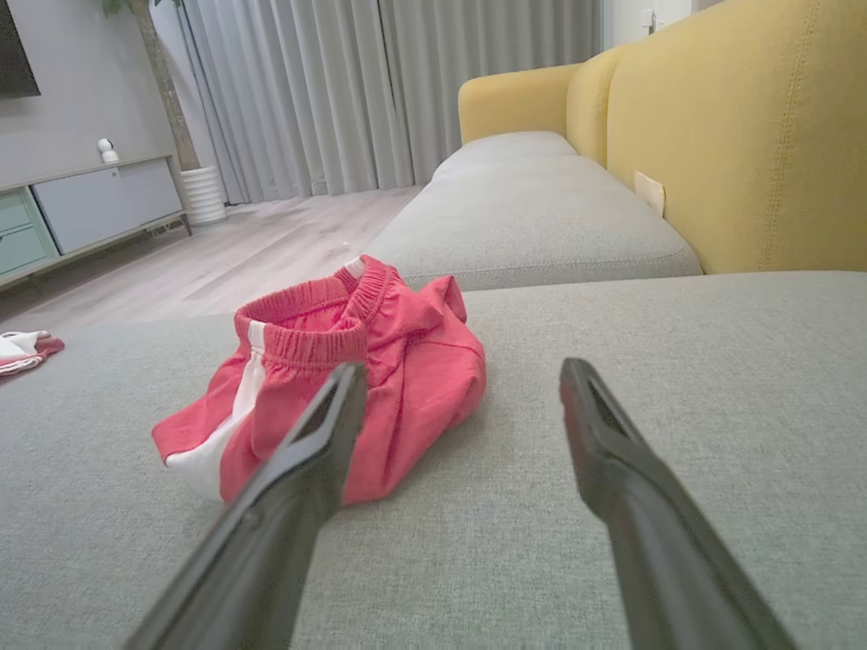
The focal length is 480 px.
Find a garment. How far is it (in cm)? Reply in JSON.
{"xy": [383, 314], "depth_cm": 28.5}
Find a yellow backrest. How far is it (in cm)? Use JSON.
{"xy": [826, 114], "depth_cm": 51.5}
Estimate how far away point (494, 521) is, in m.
0.231
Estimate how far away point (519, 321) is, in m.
0.413
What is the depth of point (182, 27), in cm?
359.6
